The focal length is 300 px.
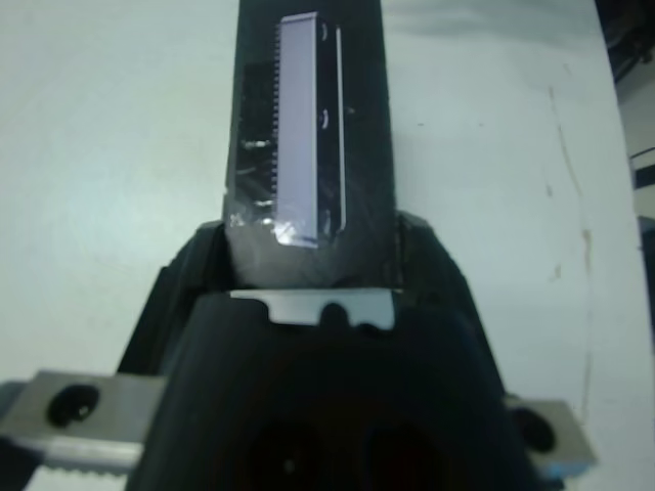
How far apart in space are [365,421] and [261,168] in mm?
82

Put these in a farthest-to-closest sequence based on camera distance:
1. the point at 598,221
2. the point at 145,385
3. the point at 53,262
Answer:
1. the point at 598,221
2. the point at 53,262
3. the point at 145,385

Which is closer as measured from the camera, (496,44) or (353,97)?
(353,97)

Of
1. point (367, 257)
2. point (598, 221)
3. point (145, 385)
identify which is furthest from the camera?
point (598, 221)

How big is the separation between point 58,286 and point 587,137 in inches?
12.86

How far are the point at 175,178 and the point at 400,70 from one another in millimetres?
153

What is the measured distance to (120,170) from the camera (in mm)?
162

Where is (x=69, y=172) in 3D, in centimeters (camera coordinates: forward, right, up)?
(16.0, -13.0, 4.0)

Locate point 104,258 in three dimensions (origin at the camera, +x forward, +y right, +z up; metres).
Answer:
(0.152, -0.105, -0.006)

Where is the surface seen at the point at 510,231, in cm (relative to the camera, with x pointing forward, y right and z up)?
(17.7, 11.7, 0.9)

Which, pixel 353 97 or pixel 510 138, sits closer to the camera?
pixel 353 97

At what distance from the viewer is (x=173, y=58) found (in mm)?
181

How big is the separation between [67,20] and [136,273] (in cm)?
17.0

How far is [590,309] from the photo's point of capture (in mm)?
173

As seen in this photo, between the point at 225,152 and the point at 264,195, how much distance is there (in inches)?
3.36

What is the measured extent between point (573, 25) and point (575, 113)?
0.080 metres

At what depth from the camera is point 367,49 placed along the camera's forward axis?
0.344 ft

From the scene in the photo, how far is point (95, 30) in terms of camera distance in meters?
0.181

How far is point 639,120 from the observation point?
2.416 feet

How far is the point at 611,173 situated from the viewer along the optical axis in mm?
194

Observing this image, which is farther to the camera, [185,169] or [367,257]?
[185,169]

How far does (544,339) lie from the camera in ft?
0.546

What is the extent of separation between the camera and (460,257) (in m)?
0.171
